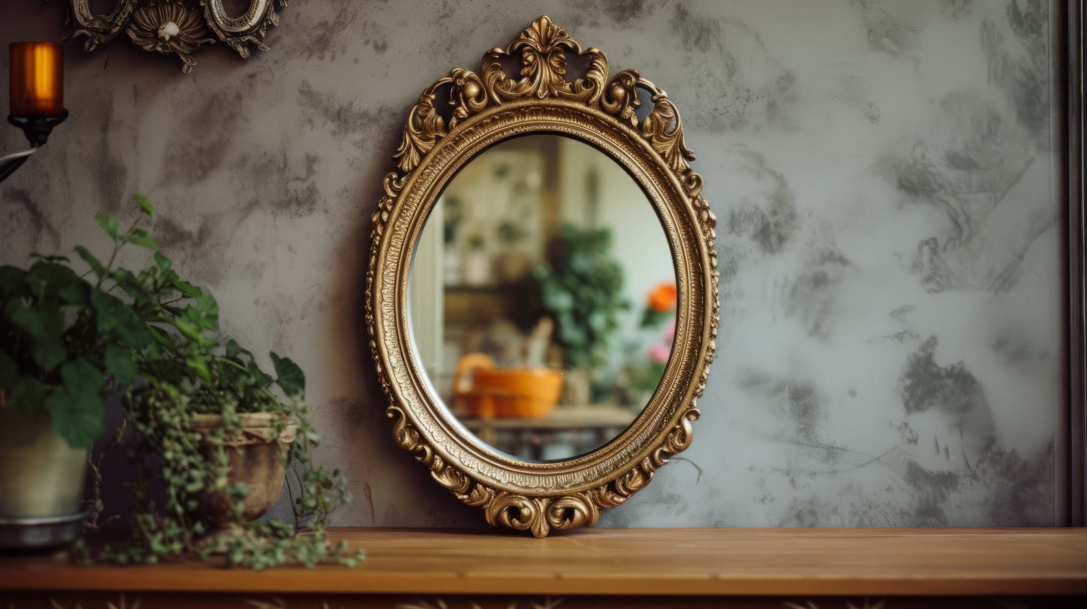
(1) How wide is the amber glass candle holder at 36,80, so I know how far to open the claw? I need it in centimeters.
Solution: I'd put it at 6 cm.
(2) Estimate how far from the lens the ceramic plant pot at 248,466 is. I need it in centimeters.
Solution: Its depth is about 94 cm.
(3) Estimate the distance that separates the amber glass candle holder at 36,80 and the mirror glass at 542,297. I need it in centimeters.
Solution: That's roughly 61 cm.
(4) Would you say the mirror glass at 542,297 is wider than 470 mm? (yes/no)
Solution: No
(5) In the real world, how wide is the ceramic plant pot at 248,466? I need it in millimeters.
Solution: Approximately 129 mm.
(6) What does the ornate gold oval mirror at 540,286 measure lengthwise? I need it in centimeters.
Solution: 62 cm or so.
